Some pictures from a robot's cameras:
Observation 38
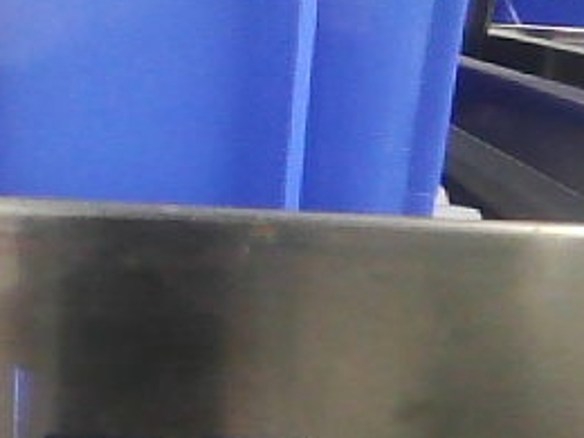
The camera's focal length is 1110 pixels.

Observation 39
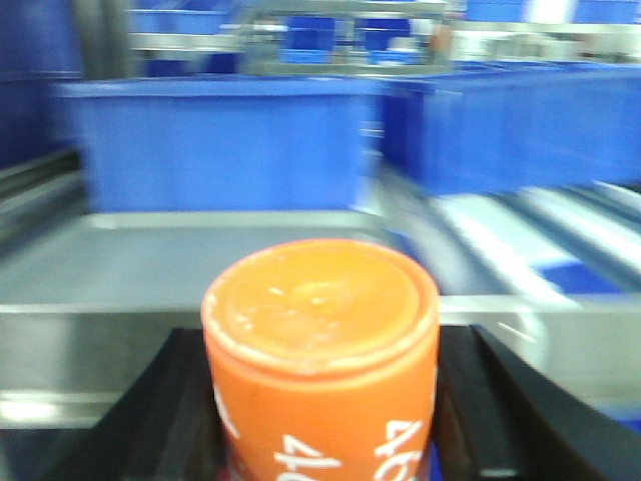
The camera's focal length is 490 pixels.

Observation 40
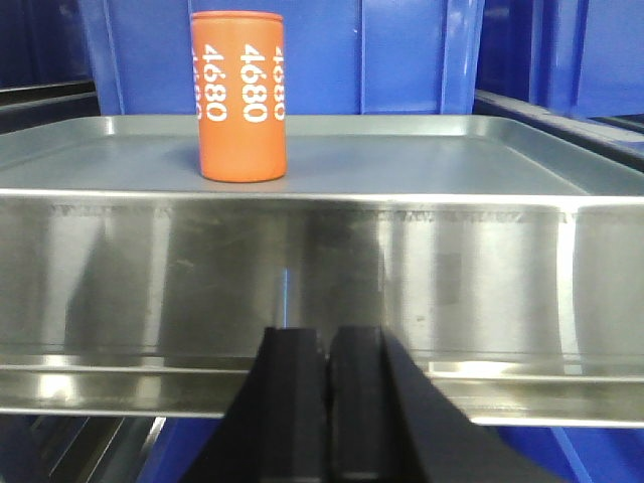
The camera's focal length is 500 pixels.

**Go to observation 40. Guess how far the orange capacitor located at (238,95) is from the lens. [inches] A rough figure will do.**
10 in

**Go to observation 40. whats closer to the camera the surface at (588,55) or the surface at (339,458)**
the surface at (339,458)

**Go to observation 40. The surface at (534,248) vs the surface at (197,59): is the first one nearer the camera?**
yes

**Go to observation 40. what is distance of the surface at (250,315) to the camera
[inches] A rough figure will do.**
8 in

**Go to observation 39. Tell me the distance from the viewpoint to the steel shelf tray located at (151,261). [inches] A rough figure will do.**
20 in

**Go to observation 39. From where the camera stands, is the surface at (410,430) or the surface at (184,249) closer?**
the surface at (410,430)

